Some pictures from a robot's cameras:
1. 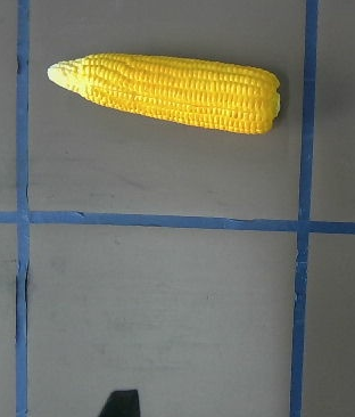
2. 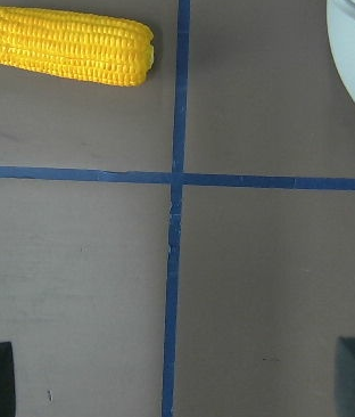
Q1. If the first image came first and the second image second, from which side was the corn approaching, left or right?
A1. right

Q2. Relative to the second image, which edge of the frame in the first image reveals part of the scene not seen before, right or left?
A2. left

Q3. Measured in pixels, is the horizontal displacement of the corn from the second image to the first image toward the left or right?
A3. right

